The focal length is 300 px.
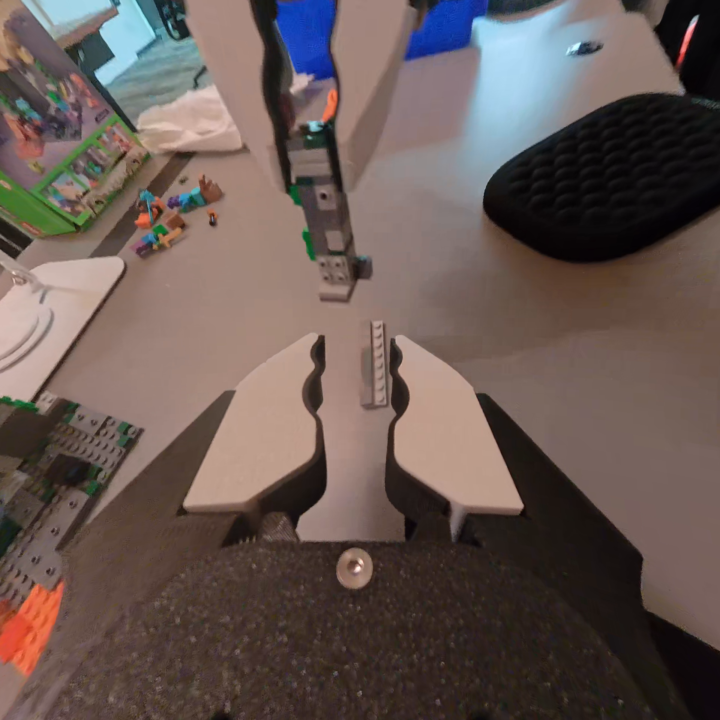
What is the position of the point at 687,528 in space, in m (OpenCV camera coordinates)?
(0.141, 0.073, 0.130)

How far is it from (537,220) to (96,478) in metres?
0.355

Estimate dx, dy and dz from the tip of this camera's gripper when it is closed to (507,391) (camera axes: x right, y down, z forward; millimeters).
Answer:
(88, 28, 33)

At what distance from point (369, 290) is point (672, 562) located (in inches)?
8.61

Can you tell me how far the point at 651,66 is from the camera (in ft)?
0.976

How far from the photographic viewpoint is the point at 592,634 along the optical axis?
1.69 inches

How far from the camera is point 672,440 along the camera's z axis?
0.482 ft

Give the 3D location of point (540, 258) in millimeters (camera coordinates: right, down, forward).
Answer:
(130, -73, 218)

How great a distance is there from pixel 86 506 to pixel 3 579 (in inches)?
2.21

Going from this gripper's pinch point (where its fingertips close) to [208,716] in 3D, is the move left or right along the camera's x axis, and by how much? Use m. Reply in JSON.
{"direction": "left", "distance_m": 0.017}

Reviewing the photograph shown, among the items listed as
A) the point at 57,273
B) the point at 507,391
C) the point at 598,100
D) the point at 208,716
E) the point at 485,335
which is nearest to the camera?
the point at 208,716

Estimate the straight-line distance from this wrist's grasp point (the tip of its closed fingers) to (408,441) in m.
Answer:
0.074

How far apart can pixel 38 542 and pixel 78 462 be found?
50 mm

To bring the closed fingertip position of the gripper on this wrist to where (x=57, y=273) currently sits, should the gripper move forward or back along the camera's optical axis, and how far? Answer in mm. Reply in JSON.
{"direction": "forward", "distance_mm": 216}

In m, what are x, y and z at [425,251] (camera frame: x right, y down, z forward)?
(0.053, -0.089, 0.247)

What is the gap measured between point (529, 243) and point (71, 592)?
0.899 feet

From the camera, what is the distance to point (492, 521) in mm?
60

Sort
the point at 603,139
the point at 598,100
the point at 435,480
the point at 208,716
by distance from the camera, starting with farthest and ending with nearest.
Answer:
the point at 598,100
the point at 603,139
the point at 435,480
the point at 208,716

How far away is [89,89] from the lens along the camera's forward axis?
0.414 m

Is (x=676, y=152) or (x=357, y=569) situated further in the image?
(x=676, y=152)

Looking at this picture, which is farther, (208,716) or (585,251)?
(585,251)

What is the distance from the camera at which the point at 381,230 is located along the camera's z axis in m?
0.273

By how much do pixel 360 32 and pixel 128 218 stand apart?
1.447 feet

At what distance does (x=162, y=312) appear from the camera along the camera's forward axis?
0.285 metres

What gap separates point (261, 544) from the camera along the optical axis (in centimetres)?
5.2

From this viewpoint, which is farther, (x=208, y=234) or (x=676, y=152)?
(x=208, y=234)

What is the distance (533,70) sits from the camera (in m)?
0.348
